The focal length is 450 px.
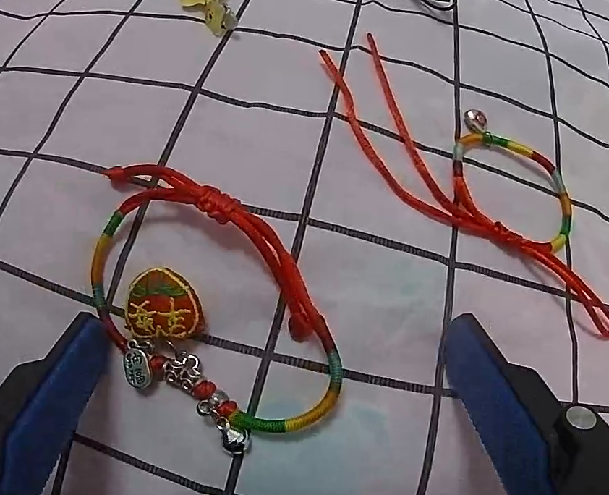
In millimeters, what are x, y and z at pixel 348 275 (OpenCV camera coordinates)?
(12, 8, 122)

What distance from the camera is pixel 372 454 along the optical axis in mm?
104

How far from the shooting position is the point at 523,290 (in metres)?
0.128

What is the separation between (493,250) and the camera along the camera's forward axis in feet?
0.434

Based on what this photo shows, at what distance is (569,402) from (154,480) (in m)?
0.120

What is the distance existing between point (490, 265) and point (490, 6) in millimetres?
149

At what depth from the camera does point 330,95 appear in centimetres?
14.9

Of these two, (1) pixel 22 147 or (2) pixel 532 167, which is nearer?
(1) pixel 22 147

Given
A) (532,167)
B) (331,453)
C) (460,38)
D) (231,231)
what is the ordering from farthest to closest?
1. (460,38)
2. (532,167)
3. (231,231)
4. (331,453)

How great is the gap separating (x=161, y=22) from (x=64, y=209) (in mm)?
92

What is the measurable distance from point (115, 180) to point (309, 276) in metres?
0.066

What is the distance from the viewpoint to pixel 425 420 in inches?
4.28

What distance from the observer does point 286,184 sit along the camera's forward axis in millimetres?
131

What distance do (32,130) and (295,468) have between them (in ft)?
0.453

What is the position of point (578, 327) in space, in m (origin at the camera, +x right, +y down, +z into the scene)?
(0.090, 0.028, 0.125)

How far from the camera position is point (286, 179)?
132 millimetres

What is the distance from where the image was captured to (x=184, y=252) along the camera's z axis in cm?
12.0

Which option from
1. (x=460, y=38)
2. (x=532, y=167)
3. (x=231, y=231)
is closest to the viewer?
(x=231, y=231)

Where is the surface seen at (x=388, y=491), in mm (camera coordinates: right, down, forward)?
(22, 63, 101)

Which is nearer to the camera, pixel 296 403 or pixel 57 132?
pixel 296 403

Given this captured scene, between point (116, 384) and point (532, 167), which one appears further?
point (532, 167)

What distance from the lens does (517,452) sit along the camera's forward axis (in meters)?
0.073

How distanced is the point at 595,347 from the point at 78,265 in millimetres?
164
